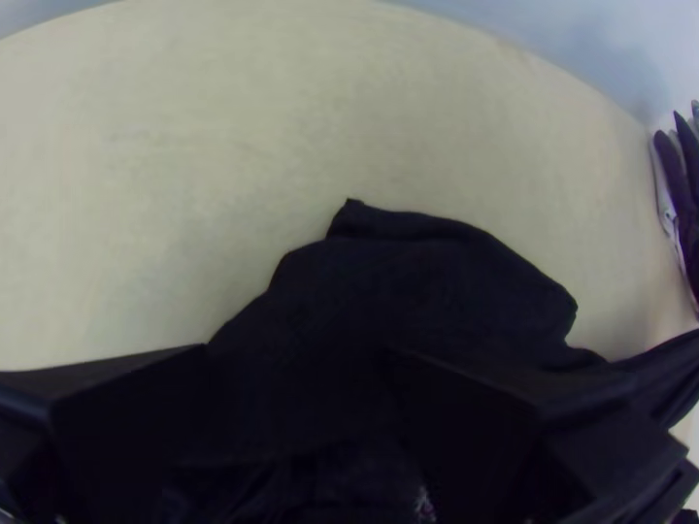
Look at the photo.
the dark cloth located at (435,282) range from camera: 162 mm
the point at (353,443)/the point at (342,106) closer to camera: the point at (353,443)
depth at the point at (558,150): 240 mm
